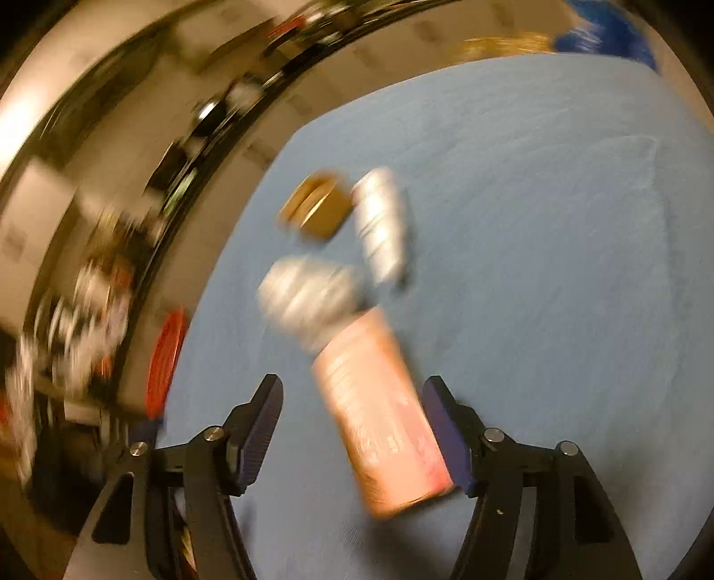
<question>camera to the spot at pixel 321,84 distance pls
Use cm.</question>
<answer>121.2 cm.</answer>
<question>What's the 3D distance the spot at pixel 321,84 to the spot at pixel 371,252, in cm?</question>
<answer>165.0 cm.</answer>
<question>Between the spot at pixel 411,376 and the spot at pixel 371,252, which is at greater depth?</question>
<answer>The spot at pixel 371,252.</answer>
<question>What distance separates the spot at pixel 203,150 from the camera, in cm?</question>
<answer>103.0 cm.</answer>
